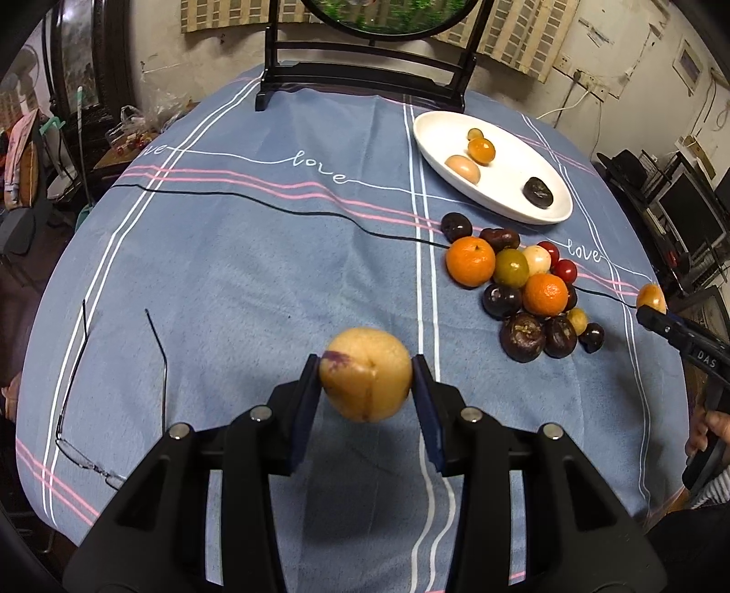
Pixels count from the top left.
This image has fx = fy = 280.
Query: If you moved straight from the lens to each object at the same pace, which trip, to the dark fruit seen at (520, 334) or the larger tan round fruit seen at (366, 371), would be slower?
Result: The dark fruit
Query: If the robot kept only the right half of the image, would the dark fruit seen at (520, 334) still be visible?
Result: Yes
Query: A horizontal scan of the image sees the larger tan round fruit seen at (366, 371) before the dark fruit seen at (520, 334). At which edge, left or right, does the scan finish?
Result: Right
